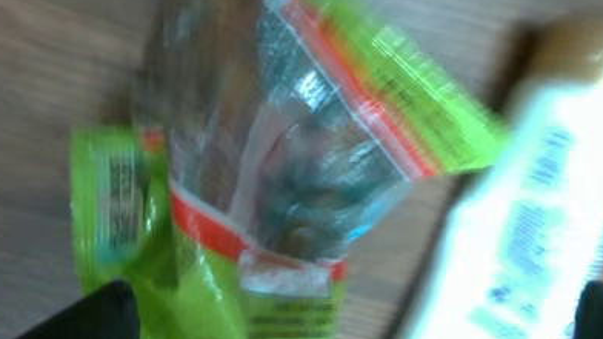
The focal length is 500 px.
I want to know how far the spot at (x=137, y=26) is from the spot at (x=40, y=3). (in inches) Around 1.4 inches
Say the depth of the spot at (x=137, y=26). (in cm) Around 20.0 centimetres
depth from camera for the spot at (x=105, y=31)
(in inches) Around 7.9 inches
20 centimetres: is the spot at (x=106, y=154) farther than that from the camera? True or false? False
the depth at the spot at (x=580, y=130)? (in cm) Around 17.7 centimetres
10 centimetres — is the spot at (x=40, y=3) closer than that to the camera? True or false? False
